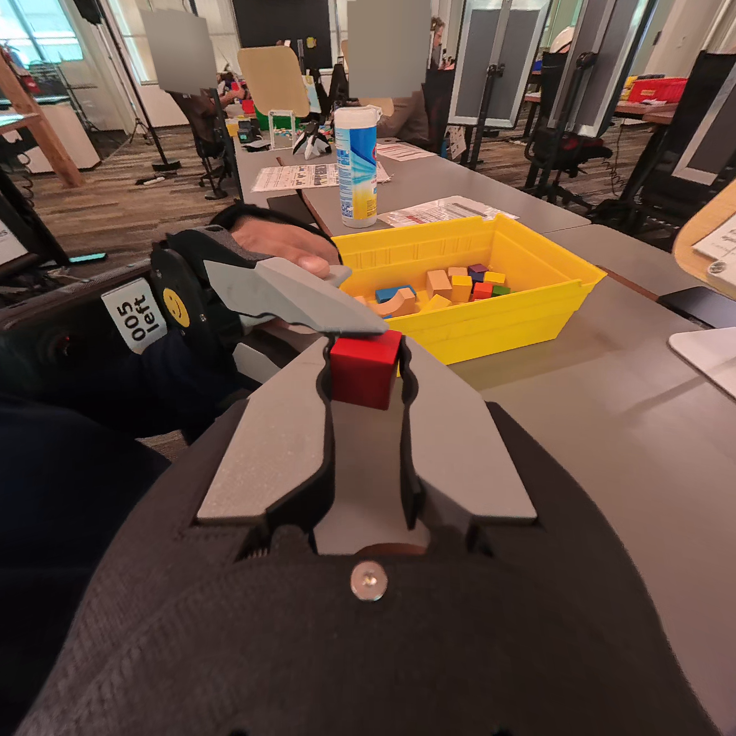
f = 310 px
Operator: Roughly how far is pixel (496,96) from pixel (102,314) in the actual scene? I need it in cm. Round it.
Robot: 142 cm
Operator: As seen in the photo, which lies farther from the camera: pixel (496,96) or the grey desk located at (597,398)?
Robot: pixel (496,96)
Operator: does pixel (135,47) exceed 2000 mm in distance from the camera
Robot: yes
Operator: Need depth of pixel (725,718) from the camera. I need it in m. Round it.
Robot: 0.18 m
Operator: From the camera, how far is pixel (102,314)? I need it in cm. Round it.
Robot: 17 cm
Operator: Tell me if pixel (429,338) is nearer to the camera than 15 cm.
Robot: no
